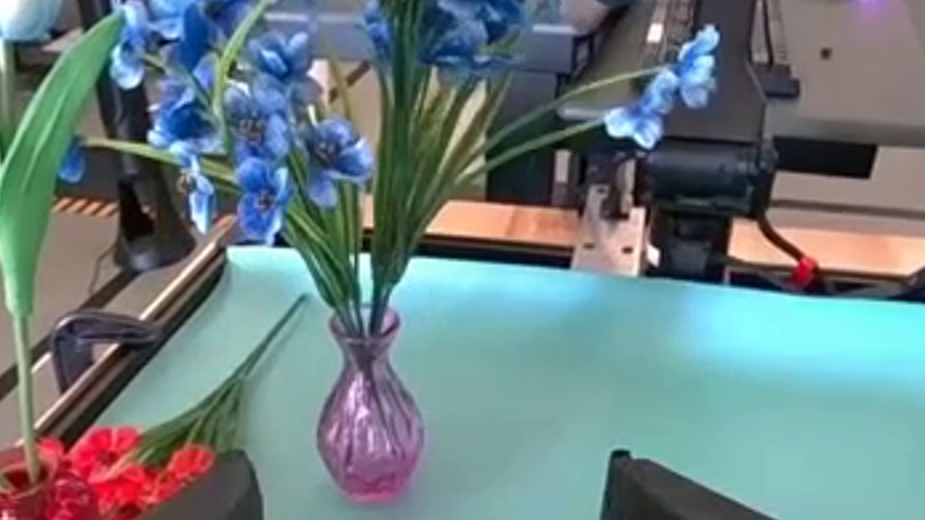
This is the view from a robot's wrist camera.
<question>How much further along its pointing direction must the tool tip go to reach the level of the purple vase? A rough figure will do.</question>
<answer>around 325 millimeters</answer>
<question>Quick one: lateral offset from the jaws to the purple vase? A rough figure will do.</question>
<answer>5 millimeters left</answer>
